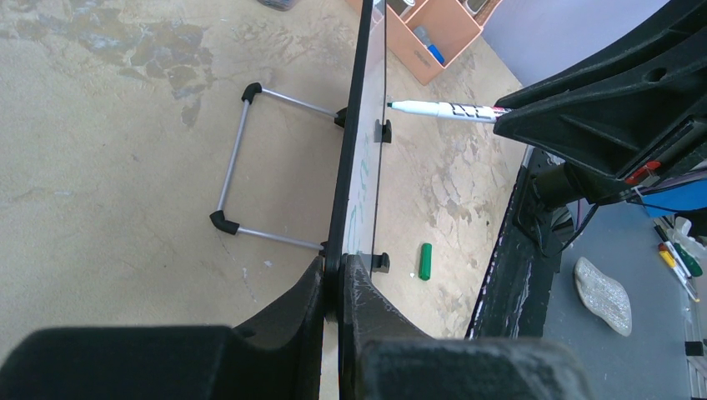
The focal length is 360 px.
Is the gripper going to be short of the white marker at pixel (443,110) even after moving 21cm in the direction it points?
No
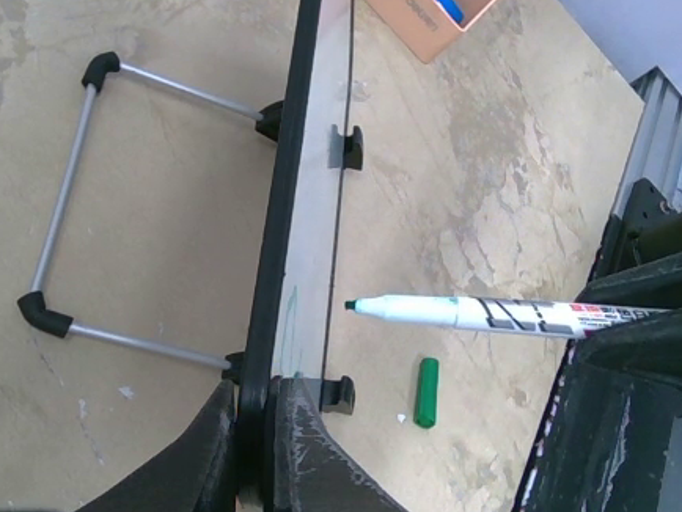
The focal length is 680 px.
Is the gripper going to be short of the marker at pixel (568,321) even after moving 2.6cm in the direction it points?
Yes
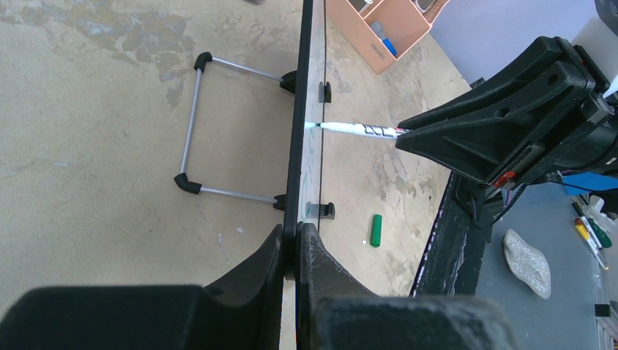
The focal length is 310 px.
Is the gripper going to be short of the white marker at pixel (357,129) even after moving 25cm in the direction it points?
No
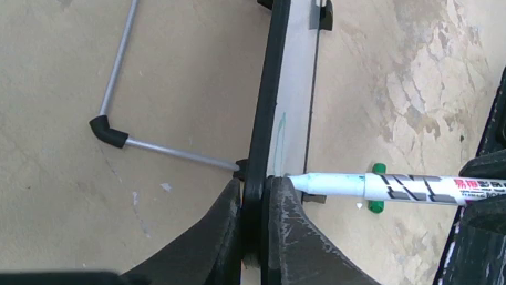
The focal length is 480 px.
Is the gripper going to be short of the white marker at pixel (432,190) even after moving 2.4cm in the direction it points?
No
